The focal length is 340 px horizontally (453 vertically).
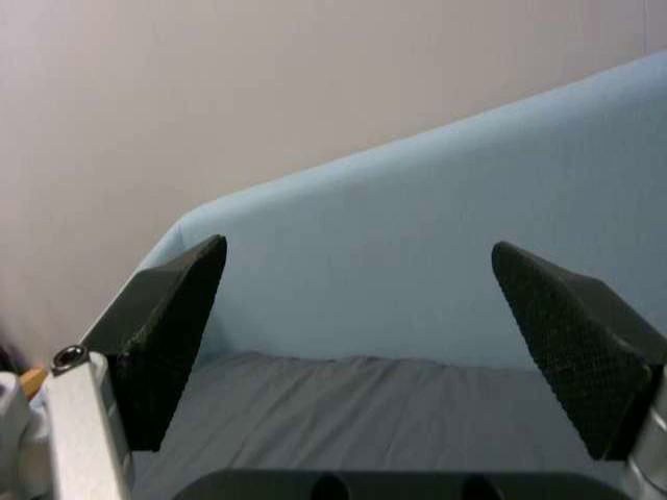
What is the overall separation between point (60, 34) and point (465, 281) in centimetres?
160.1

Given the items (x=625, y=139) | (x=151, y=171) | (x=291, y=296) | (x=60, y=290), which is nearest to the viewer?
(x=625, y=139)

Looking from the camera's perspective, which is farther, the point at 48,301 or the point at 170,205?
the point at 48,301

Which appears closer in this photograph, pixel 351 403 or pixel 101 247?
pixel 351 403

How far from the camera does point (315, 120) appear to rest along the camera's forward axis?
0.902 meters

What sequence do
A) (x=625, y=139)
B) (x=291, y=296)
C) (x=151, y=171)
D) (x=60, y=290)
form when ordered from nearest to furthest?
(x=625, y=139)
(x=291, y=296)
(x=151, y=171)
(x=60, y=290)

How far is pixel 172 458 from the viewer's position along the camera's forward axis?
2.195 ft

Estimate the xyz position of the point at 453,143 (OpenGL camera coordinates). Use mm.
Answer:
(232, 153, -635)

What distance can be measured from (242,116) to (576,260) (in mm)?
876

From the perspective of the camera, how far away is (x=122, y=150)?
1.329m

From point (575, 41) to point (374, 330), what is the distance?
59.5 cm

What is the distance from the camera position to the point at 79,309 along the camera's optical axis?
1.951 metres

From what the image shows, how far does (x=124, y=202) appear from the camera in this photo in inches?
56.18

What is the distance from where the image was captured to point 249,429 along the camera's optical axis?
666 millimetres

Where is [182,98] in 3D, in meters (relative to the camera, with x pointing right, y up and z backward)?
(-0.486, 0.377, -1.104)

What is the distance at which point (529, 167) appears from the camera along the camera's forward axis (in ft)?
1.921

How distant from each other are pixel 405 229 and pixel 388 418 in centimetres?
29.4

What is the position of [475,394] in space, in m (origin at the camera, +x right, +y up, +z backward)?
(0.249, -0.184, -0.578)

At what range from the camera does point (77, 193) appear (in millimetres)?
1582

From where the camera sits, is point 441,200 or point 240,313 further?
point 240,313

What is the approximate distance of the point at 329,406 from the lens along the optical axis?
0.657 metres

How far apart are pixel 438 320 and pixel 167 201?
1054mm

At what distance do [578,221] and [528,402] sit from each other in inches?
9.79
